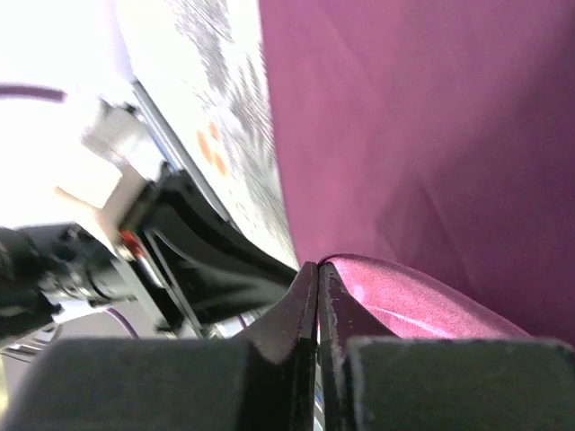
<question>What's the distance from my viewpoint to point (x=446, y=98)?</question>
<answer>approx. 117mm</answer>
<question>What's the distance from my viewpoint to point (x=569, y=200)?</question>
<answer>approx. 99mm</answer>
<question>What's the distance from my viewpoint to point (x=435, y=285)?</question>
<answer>approx. 154mm</answer>
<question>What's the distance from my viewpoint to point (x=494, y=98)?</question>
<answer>approx. 103mm</answer>
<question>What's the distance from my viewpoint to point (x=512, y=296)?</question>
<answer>approx. 128mm</answer>
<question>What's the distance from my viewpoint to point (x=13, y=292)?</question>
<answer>approx. 239mm</answer>
